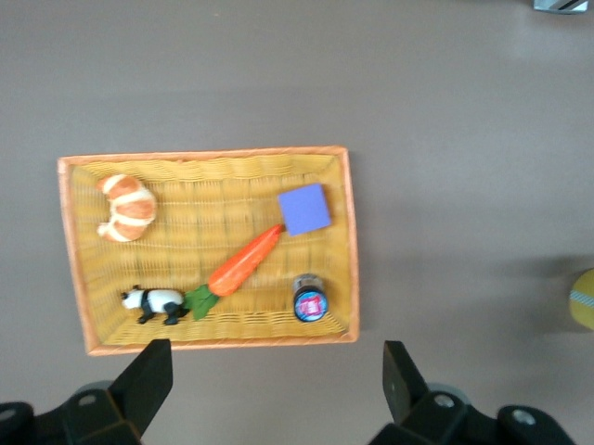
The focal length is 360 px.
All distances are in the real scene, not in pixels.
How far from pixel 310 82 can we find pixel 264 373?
0.470m

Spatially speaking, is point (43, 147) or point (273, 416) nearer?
point (43, 147)

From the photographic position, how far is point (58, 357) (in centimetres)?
57.4

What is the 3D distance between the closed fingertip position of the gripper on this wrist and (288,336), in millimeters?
380

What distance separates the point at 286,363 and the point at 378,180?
33.5 centimetres

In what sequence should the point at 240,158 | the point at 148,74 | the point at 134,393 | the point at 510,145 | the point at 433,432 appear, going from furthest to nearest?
the point at 510,145
the point at 148,74
the point at 240,158
the point at 134,393
the point at 433,432

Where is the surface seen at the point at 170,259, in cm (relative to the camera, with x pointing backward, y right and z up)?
(-56.1, -20.3, -5.1)

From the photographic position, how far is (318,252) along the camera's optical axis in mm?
566

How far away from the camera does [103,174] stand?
51.9 cm

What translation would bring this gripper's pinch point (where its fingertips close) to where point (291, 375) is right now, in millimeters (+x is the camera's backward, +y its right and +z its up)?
(-431, -3, -186)

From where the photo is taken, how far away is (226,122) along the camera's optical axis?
0.547 m

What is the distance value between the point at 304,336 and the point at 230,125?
0.335 m

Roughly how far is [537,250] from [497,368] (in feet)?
0.695

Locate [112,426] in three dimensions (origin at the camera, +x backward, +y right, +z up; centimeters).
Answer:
(-8.8, -4.6, -5.0)

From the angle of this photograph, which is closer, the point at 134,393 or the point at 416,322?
the point at 134,393

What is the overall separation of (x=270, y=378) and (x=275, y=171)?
0.340 meters

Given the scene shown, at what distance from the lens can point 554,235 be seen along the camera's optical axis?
591 mm

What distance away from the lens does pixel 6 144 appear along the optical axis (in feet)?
1.756

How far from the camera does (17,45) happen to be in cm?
52.1

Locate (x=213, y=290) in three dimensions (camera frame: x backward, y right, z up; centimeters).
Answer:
(-53.6, -12.8, -9.6)

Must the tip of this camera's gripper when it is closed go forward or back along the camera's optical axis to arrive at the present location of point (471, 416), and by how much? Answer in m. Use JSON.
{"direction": "back", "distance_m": 0.062}

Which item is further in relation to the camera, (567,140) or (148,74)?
(567,140)

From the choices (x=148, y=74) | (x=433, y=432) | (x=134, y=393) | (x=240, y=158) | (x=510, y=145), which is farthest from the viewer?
(x=510, y=145)

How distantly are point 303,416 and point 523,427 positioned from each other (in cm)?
58.1

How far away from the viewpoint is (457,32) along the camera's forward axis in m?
0.548

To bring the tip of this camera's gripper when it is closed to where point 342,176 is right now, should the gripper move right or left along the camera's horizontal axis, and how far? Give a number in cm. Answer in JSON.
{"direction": "right", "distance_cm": 7.0}

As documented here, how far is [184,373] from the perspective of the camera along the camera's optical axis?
58.6cm
